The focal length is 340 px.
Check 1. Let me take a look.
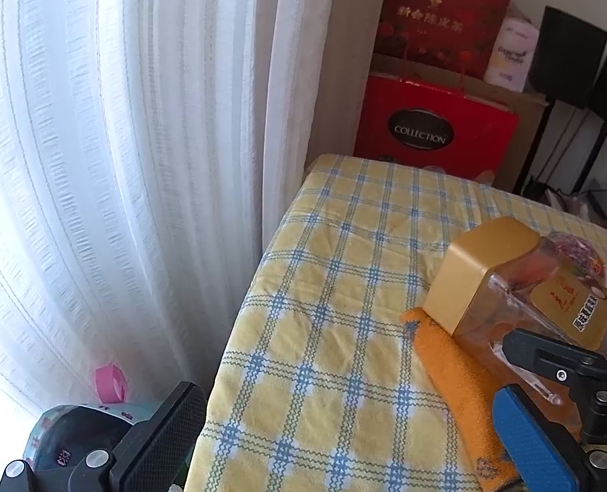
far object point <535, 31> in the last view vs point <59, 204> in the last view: Point <535, 31> in the last view
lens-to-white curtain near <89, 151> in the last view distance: 0.223m
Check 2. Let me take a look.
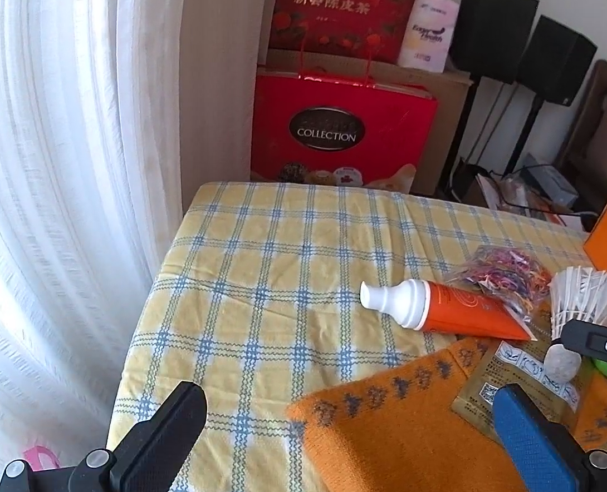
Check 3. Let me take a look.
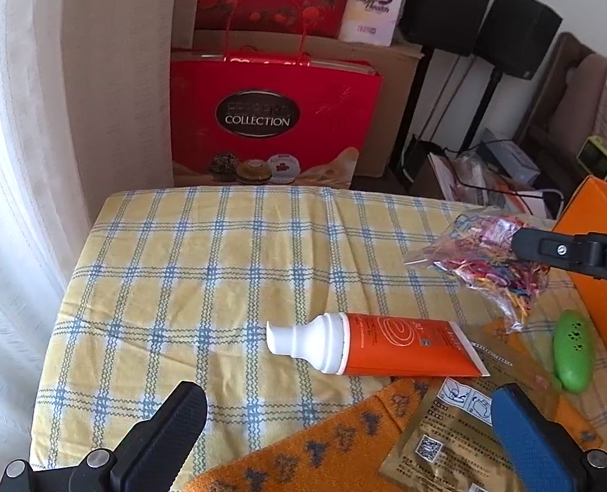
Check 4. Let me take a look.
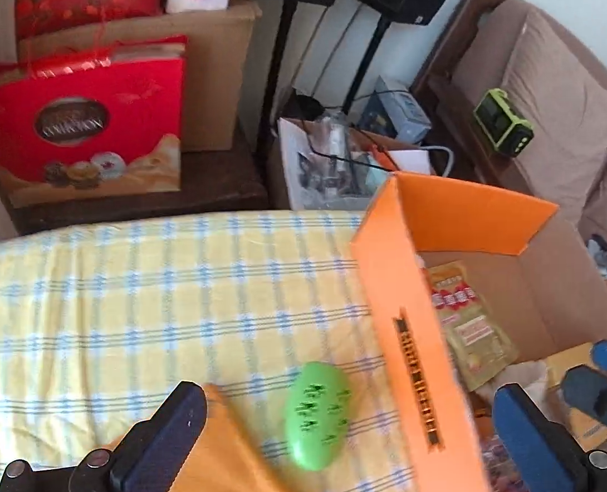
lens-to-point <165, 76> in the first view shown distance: 0.247m
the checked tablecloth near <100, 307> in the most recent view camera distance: 0.229m
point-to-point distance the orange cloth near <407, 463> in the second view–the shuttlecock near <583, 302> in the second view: 0.161m
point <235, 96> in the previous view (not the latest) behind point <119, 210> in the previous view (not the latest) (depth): 0.176m
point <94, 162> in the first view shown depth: 0.230m
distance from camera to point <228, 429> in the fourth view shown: 0.192m
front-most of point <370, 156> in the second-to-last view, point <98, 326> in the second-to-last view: Point <98, 326> in the second-to-last view
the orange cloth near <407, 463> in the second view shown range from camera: 0.135m
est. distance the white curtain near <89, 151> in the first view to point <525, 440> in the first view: 0.304m
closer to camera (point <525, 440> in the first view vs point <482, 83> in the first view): Point <525, 440> in the first view
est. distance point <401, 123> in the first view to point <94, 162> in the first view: 0.487m
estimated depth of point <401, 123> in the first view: 0.557m
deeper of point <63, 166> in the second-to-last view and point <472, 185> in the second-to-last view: Point <472, 185> in the second-to-last view
